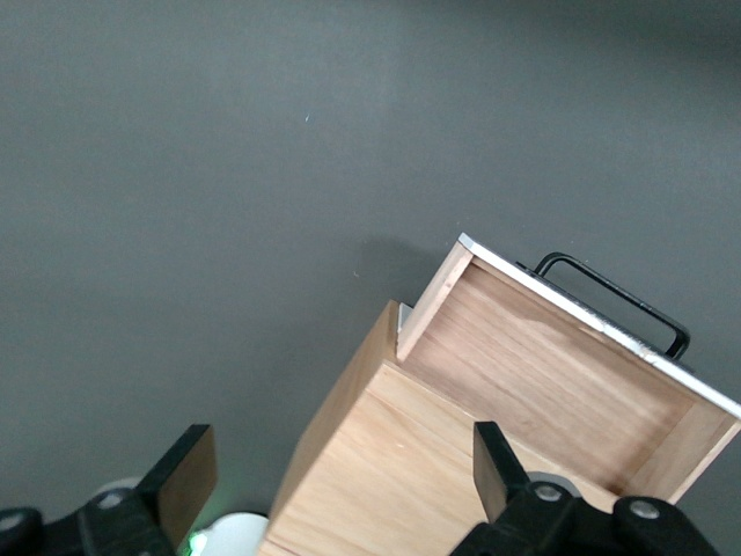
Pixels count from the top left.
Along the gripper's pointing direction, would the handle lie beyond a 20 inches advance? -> No.
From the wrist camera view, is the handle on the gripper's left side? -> No.
